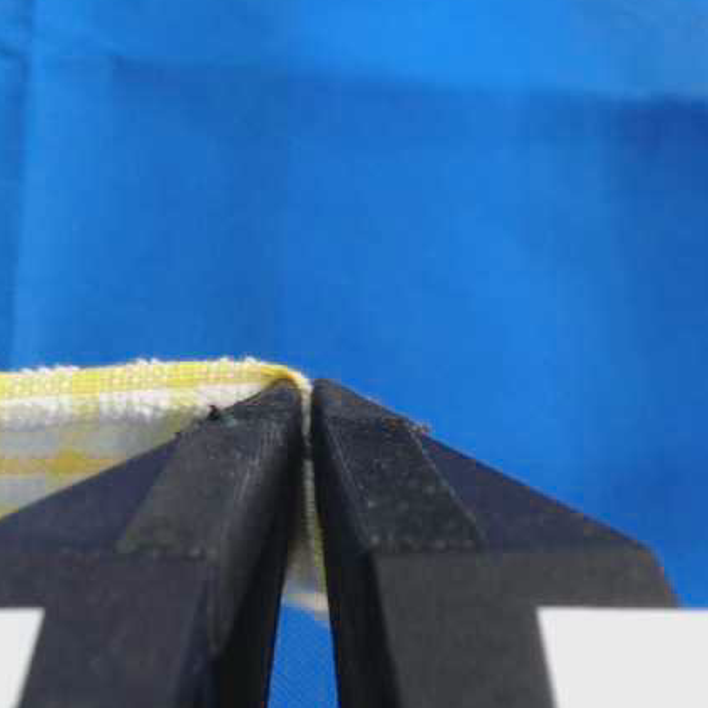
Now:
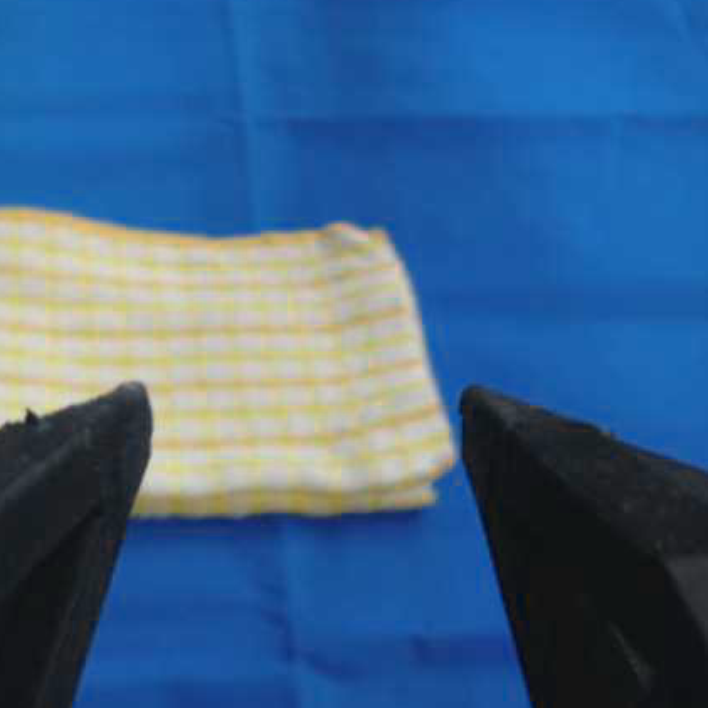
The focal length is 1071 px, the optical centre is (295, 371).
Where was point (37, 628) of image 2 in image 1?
on the gripper
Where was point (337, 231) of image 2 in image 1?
[134, 380]
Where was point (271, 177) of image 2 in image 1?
[48, 193]
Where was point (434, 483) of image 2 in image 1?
out of view
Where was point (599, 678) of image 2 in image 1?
on the gripper
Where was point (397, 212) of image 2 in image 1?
[259, 289]
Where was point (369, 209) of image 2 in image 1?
[211, 278]
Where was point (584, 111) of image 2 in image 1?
[594, 81]
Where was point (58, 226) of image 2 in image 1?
out of view
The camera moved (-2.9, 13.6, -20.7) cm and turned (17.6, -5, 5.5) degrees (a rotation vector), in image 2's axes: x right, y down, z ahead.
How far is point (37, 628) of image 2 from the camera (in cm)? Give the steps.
Match in image 1: it moves with the camera, so can't triangulate
Depth ≈ 13.0 cm
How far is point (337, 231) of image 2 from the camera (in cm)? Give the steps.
Match in image 1: (134, 380)
Lens distortion: small
Without the rotation = (134, 380) rotated by (-17.6, 5, -5.5) degrees = (241, 731)
Disparity in y = 731 − 231 = 500 px
Pixels from centre = 731 − 371 = 360 px
Depth = (focal length × move down − pixels from centre × move ahead) ÷ disparity = (1071 × 13.6 − 360 × (-20.7)) ÷ 500 = (14565.6 − (-7452)) ÷ 500 = 22017.6 ÷ 500 = 44.0 cm
